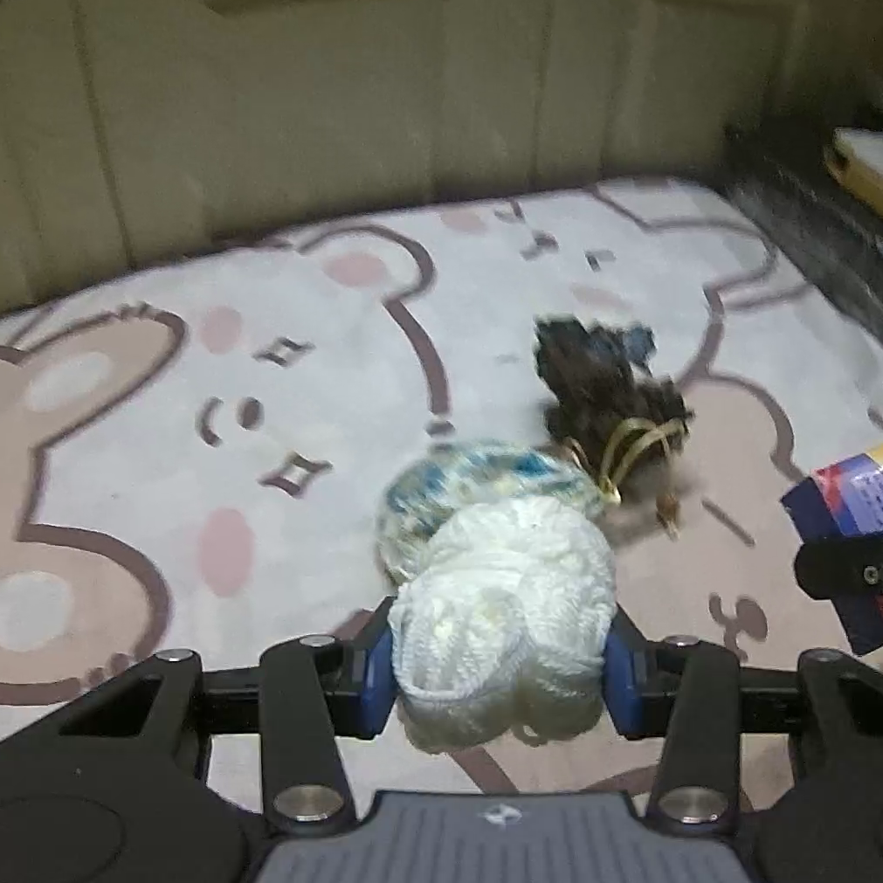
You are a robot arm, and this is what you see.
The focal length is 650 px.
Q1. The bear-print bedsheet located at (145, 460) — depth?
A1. 32.4 centimeters.

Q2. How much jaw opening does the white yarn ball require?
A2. 4.6 centimeters.

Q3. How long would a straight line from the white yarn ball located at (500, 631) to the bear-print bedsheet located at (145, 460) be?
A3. 28.2 centimeters.

